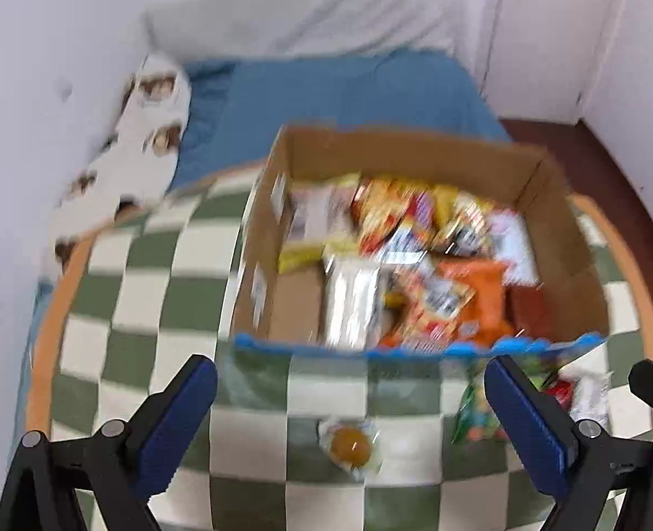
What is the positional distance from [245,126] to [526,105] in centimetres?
169.7

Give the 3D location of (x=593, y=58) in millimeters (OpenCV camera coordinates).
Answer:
(1602, -1263, 1254)

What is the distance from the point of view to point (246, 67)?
1308mm

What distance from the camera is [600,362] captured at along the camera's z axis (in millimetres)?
291

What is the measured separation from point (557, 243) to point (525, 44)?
1728mm

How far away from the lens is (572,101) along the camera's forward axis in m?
1.559

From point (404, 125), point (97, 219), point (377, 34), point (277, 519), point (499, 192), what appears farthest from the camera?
point (377, 34)

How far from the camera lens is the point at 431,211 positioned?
36.7 centimetres

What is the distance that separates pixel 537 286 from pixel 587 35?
198.9 cm

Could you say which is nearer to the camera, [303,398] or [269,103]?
[303,398]

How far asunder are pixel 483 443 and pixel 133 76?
5.270 feet

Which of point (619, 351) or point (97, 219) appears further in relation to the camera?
point (97, 219)

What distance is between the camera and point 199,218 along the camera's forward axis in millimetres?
406

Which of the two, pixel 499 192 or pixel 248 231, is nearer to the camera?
pixel 248 231

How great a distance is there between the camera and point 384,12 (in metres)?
1.182

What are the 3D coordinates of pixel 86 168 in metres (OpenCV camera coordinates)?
(-0.843, -0.329, 0.915)

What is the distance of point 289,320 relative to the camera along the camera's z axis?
0.332 m

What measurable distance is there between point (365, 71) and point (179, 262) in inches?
47.69

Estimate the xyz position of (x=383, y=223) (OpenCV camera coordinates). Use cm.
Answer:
(6.1, -4.5, 35.2)

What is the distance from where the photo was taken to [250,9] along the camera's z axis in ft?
3.799

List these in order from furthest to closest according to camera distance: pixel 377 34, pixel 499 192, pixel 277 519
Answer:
pixel 377 34 > pixel 499 192 > pixel 277 519

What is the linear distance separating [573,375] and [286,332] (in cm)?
32.4

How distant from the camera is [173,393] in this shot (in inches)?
3.24
